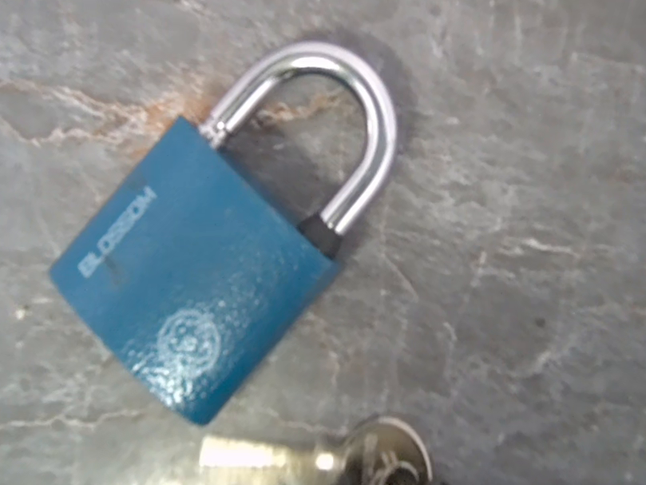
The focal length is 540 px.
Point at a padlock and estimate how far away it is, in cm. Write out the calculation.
Location: (188, 274)
Opposite edges: (117, 357), (369, 65)
Span in the image = sqrt((369 - 117)**2 + (357 - 65)**2) = 386 px
Actual span ~ 6.2 cm
Depth = focal length * actual span / span in the image = 540 * 6.2 / 386 = 8.7 cm
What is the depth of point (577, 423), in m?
0.097
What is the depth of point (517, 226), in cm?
10.0
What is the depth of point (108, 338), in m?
0.089
